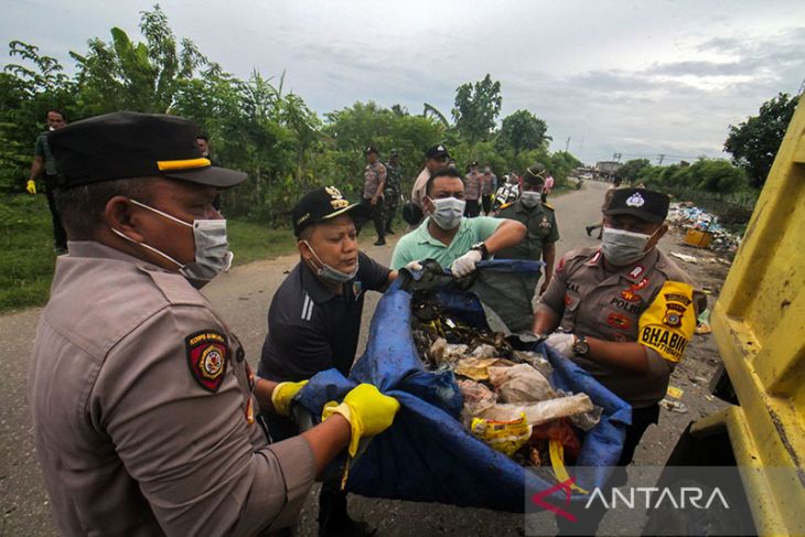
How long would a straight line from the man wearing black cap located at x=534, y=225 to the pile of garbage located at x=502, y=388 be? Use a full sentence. The direct distance between the man wearing black cap located at x=534, y=225 and the pile of garbage located at x=502, y=388 works out to 79 in.
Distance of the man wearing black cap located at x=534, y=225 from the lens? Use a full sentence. The man wearing black cap located at x=534, y=225 is at a depth of 111 in.
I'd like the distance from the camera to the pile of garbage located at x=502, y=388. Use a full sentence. Measured from the camera, the pile of garbage located at x=502, y=388 is 39 in away.
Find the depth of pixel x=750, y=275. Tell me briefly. The photo places pixel x=750, y=275 at a depth of 39 in.
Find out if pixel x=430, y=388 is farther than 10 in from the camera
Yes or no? Yes.
